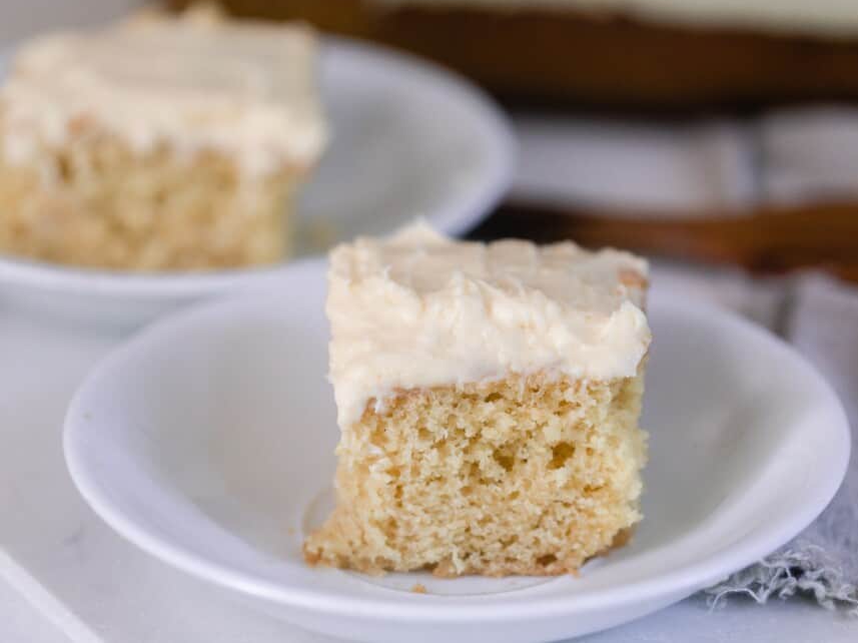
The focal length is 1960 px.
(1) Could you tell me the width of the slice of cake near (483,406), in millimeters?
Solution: 63mm
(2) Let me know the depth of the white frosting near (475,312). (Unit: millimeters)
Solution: 377mm
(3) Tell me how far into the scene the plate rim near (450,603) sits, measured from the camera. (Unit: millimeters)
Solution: 345mm
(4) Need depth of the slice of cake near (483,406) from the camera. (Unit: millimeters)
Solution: 380mm
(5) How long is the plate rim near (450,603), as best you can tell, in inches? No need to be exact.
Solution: 5in
